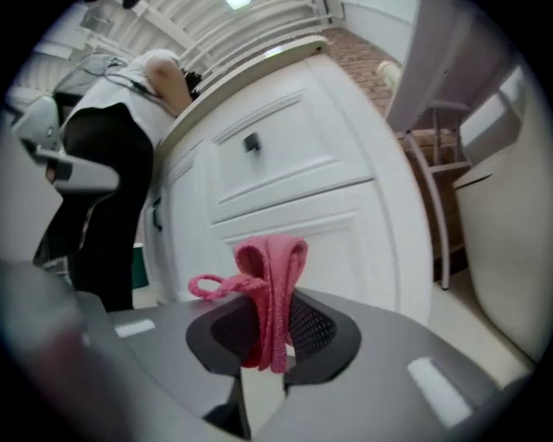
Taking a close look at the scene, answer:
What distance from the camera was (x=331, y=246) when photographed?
158mm

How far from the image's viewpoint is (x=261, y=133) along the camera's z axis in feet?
0.682

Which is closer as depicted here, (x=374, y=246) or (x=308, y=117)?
(x=374, y=246)

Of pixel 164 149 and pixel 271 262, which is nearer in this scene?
pixel 271 262

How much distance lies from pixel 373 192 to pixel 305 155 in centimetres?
10.5

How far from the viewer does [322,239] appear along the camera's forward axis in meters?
0.163

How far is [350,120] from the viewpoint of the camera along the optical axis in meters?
0.145

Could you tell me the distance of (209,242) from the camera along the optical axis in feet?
0.821

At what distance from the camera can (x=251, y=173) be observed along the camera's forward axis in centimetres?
21.3

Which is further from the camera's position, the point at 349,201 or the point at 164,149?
the point at 164,149

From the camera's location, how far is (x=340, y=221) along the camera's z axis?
0.505ft

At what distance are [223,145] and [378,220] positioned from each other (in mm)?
305

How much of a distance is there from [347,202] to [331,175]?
41 millimetres

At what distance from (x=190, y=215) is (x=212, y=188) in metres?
0.102

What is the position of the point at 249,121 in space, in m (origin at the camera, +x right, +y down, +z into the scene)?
(-0.054, -0.195, 0.216)

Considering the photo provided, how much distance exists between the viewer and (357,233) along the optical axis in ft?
0.477

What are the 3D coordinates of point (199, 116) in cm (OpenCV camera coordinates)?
(-22.3, -29.7, 28.1)
